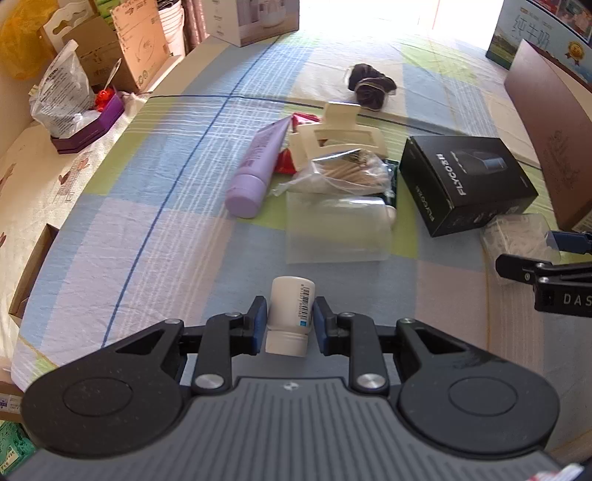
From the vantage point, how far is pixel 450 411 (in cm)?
4.4

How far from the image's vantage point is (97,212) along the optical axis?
221 millimetres

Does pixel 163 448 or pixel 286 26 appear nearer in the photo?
pixel 163 448

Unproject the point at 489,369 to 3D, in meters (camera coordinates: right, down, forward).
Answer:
(0.054, 0.036, 0.054)

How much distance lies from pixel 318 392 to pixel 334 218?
0.453ft

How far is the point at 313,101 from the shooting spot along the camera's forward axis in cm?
29.4

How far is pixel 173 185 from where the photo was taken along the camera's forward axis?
23.5cm

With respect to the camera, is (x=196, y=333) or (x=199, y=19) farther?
(x=199, y=19)

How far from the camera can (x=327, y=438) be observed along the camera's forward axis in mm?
43

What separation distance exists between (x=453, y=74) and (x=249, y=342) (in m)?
0.498

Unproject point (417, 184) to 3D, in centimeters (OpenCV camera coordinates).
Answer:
(10.6, -4.3, 21.1)

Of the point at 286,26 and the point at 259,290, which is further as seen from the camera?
the point at 286,26

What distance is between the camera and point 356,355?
0.073 metres

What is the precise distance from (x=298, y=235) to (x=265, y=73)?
265 millimetres

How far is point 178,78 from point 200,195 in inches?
9.32

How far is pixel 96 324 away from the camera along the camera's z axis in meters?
0.169

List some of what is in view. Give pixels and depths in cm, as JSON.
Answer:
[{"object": "checked cloth", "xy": [155, 237], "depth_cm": 20.8}]

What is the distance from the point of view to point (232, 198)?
0.198 metres
